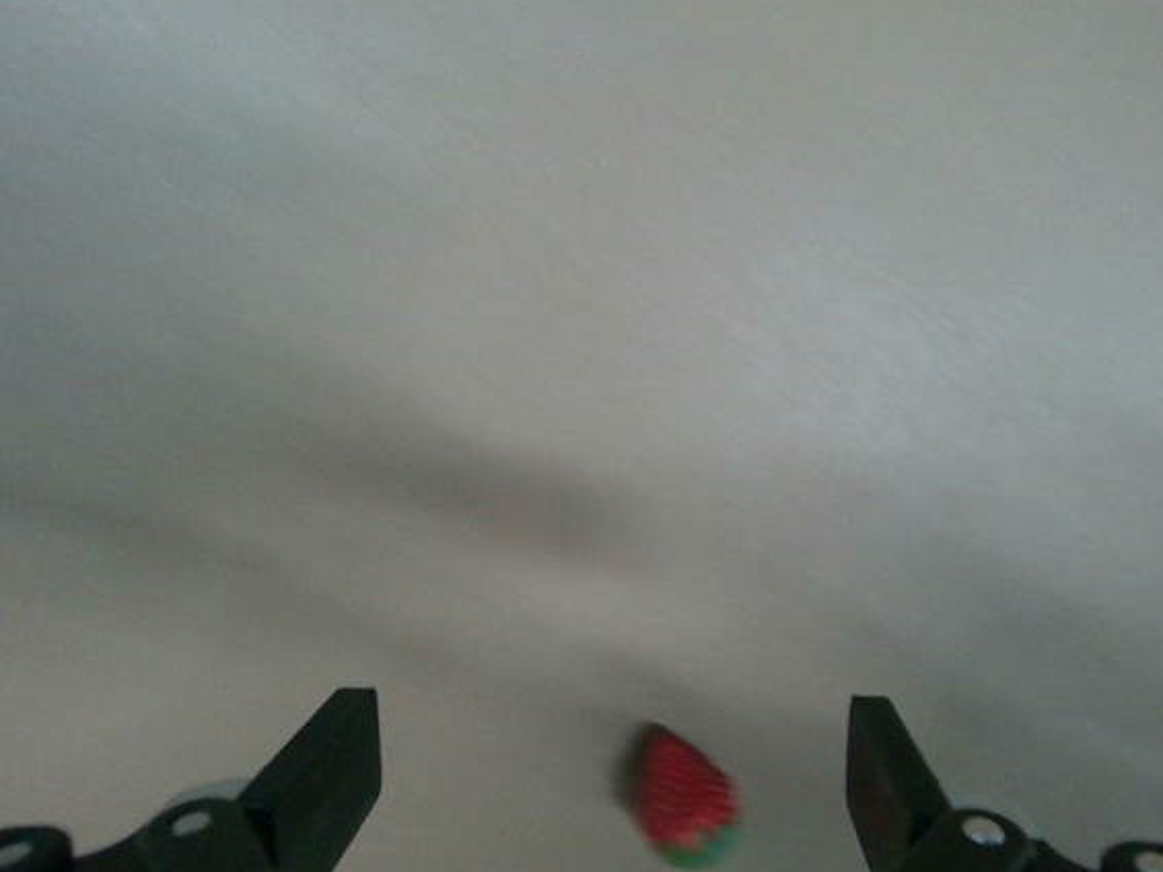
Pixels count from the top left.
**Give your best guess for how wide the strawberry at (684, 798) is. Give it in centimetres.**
4.0 centimetres, roughly.

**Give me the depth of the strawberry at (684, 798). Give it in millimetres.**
Around 245 millimetres.

